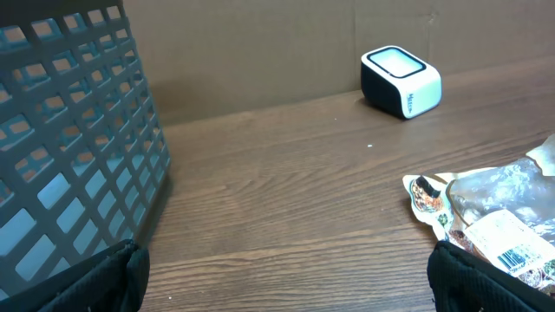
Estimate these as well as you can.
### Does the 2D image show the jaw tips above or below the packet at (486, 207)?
In the 2D image, the jaw tips are below the packet at (486, 207).

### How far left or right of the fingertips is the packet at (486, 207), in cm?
18.7 cm right or so.

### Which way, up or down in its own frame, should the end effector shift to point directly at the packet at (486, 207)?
You'd move down.

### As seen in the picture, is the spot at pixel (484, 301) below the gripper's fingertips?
Yes.

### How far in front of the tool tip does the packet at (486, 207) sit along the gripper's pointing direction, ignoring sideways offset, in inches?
Around 5.3 in to go.

